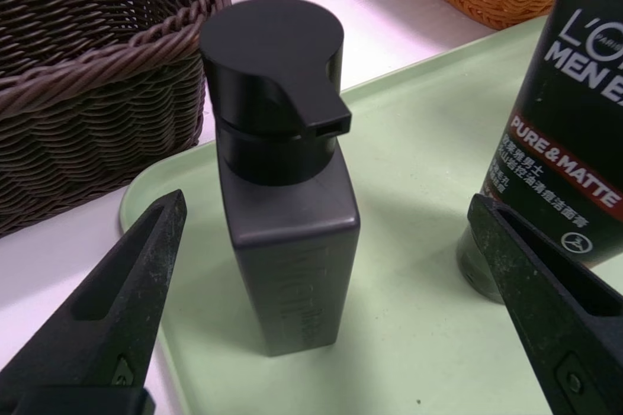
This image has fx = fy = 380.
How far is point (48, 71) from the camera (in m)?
0.146
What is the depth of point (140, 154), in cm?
22.4
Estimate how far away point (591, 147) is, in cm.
11.5
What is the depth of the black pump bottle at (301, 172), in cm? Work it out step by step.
Real size ≈ 3.3 cm
Edges: (220, 184), (346, 166)
Apparent size = √((346 - 220)² + (184 - 166)²) = 127 px
Depth = focal length × real size / apparent size = 380 × 3.3 / 127 = 9.9 cm
